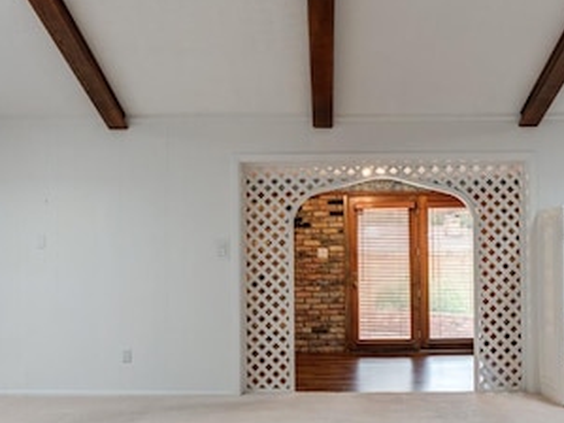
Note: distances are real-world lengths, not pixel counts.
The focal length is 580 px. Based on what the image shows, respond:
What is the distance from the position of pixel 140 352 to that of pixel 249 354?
941mm

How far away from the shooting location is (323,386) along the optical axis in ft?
17.6

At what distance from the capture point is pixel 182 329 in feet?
16.3

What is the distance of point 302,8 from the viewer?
3.97 m

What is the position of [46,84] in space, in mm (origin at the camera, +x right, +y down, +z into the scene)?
(-1840, -976, 4791)

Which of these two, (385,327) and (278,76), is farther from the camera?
(385,327)

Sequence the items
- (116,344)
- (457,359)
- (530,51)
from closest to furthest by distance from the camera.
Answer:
(530,51)
(116,344)
(457,359)

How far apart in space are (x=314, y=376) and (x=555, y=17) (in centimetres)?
393

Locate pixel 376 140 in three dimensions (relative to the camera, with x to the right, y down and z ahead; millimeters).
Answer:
(819, -591, 5005)

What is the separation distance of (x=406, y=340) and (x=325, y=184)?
347 cm

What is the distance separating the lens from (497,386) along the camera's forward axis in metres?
4.83

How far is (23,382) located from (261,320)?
2114 millimetres

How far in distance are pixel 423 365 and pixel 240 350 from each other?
2652 mm

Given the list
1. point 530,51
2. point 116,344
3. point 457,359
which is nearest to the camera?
point 530,51

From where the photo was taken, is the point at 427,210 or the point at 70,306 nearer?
the point at 70,306

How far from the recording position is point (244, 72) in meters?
4.58

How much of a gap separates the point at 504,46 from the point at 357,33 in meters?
1.07

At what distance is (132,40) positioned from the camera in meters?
4.32

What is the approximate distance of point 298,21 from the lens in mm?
4068

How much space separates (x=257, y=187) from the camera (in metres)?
5.28

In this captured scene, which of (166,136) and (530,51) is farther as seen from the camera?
(166,136)

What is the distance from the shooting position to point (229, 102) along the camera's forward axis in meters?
4.93

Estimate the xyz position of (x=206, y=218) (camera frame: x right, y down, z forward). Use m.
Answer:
(-0.64, 0.07, 5.06)
